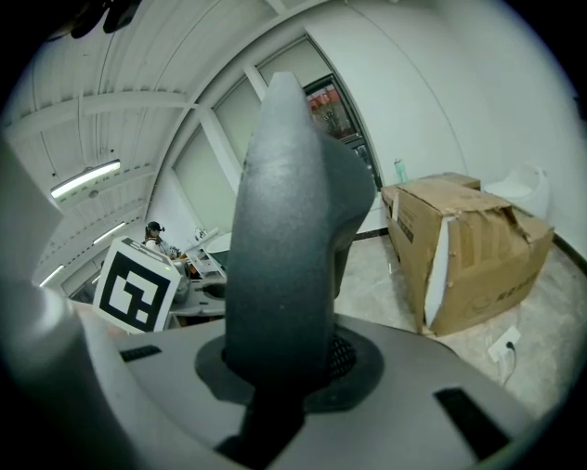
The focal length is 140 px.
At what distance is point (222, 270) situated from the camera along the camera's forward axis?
227.5cm

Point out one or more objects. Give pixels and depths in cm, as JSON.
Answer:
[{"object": "nozzle", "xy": [287, 230], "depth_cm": 5.8}]

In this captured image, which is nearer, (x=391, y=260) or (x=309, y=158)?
(x=309, y=158)

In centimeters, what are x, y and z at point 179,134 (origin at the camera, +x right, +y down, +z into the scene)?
(-201.0, -179.4, 176.0)

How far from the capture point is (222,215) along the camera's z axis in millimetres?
2382

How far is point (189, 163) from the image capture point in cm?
214.4

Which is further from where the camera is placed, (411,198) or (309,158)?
(411,198)

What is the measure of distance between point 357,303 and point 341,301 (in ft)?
0.397

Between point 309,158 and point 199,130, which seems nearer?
point 309,158

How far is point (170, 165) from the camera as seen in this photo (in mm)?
2286

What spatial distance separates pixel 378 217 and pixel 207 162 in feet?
8.676

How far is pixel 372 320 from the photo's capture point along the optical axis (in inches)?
27.84

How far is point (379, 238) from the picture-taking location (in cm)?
141.0

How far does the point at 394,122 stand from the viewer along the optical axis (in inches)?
34.50

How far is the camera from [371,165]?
1400mm

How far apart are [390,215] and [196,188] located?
10.088 ft

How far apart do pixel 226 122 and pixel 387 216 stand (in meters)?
2.371

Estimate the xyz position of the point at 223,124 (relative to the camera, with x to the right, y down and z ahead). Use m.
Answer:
(-1.029, -1.624, 1.632)
